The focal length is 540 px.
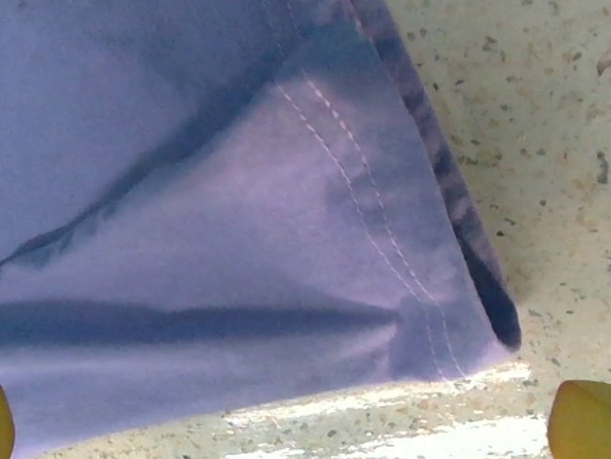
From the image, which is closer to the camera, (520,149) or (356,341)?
(520,149)

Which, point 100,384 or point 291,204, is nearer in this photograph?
point 291,204

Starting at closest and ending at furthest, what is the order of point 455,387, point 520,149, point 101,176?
point 520,149 < point 455,387 < point 101,176

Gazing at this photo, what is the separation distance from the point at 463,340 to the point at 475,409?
2.4 centimetres

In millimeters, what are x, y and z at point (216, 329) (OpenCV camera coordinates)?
(-29, 33, 177)

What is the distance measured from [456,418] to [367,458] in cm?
3.2

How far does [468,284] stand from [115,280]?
0.117m

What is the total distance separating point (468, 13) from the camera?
0.442 feet

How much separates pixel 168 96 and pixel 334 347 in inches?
3.65

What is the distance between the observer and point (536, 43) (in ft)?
0.433

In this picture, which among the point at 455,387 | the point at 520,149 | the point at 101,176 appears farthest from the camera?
the point at 101,176

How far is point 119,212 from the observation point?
175 mm

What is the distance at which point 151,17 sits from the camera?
0.163 metres

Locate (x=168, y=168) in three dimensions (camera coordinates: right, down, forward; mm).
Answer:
(-43, -19, 167)

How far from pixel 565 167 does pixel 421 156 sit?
0.113 ft

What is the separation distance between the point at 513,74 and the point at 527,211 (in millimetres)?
35

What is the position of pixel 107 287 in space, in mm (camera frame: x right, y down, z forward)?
(-70, 21, 189)

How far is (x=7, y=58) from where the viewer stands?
18.5 cm

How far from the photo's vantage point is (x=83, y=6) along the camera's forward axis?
17.0 centimetres

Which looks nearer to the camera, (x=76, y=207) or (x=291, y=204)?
(x=291, y=204)

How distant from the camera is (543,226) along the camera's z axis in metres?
0.141

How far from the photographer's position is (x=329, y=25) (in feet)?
0.470

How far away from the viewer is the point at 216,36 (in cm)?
15.7
